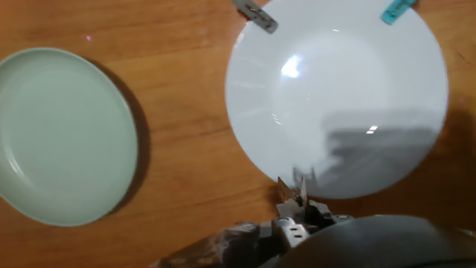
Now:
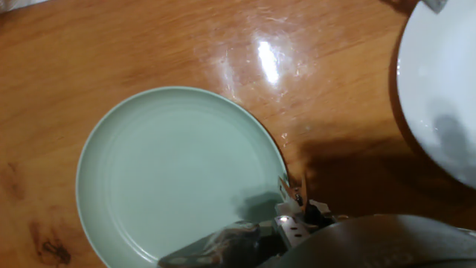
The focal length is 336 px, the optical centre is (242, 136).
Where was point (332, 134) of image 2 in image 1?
[186, 114]
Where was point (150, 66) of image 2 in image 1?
[51, 28]
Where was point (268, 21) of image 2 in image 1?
[150, 11]
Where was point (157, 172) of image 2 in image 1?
[44, 116]
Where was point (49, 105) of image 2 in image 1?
out of view
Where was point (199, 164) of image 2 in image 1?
[78, 117]
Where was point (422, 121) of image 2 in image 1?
[241, 117]
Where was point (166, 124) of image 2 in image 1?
[55, 79]
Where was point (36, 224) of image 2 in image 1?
out of view
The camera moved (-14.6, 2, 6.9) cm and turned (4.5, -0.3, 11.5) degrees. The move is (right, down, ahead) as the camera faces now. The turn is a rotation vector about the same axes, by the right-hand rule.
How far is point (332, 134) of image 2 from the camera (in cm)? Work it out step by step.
Same point in image 1: (186, 114)
Lens distortion: small
Corrected for the turn = (186, 114) rotated by (-4.5, 0.3, -11.5) degrees = (187, 152)
Shift in x = 187 - 332 = -145 px
Pixels from centre = 187 - 242 = -55 px
Depth = (focal length · move right - pixels from centre · move ahead) / shift = (336 · (-14.6) - (-55) · 6.9) / (-145) = (-4905.6 - (-379.5)) / (-145) = -4526.1 / (-145) = 31.2 cm
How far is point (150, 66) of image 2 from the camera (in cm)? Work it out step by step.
Same point in image 1: (51, 28)
Lens distortion: small
Corrected for the turn = (51, 28) rotated by (-4.5, 0.3, -11.5) degrees = (42, 95)
Shift in x = 42 - 150 = -108 px
Pixels from centre = 42 - 242 = -200 px
Depth = (focal length · move right - pixels from centre · move ahead) / shift = (336 · (-14.6) - (-200) · 6.9) / (-108) = (-4905.6 - (-1380)) / (-108) = -3525.6 / (-108) = 32.6 cm
